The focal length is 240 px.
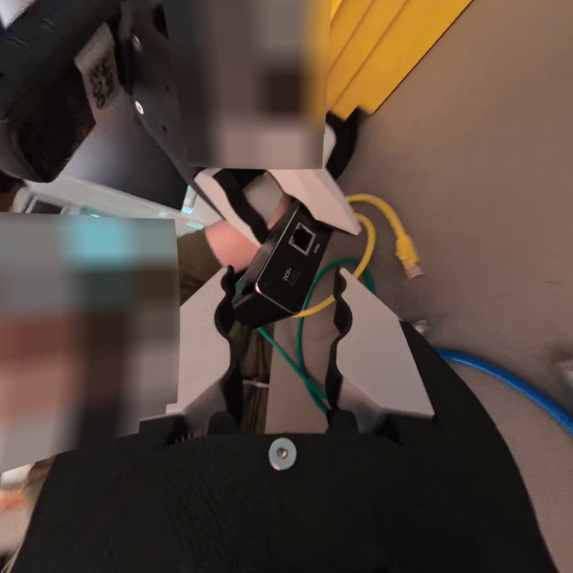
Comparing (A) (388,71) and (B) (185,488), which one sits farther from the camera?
(A) (388,71)

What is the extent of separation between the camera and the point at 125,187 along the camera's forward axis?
1.993 metres

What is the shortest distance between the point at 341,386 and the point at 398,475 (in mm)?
25

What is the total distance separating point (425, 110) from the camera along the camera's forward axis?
0.225 meters

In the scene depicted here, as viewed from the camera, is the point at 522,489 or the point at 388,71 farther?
the point at 388,71

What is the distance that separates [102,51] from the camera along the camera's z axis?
0.120 m

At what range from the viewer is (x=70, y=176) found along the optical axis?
187.0 centimetres

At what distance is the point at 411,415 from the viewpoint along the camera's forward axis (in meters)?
0.062

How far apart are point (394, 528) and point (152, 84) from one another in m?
0.203

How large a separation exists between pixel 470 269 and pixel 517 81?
5.17 inches

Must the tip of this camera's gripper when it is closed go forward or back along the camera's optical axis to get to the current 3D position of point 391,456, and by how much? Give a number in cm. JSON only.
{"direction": "back", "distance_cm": 10.4}

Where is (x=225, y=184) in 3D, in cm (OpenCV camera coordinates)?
(-4.4, -7.4, 17.4)

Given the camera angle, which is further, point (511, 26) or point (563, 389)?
point (511, 26)

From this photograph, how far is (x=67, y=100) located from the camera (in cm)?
11.2

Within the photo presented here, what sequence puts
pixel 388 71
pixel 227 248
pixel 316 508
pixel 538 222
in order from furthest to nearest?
pixel 227 248 → pixel 388 71 → pixel 538 222 → pixel 316 508

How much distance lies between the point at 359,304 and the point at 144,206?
13.581ft

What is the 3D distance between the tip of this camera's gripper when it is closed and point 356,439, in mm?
112

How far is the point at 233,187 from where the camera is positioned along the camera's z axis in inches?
7.04

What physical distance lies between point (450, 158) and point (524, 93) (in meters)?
0.049

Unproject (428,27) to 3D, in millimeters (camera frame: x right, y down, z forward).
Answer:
(130, -238, 221)

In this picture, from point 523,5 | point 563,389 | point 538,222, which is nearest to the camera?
point 563,389

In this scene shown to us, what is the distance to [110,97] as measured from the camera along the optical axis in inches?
5.61

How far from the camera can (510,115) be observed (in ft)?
0.530

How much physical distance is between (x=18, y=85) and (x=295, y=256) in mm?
132

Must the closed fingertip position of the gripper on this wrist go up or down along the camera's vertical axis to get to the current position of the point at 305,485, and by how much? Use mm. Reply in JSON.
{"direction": "down", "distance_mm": 50}

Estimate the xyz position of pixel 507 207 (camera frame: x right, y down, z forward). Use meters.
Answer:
(0.139, -0.050, 0.152)

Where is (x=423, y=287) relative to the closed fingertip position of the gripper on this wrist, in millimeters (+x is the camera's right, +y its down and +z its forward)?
(109, 13, 34)
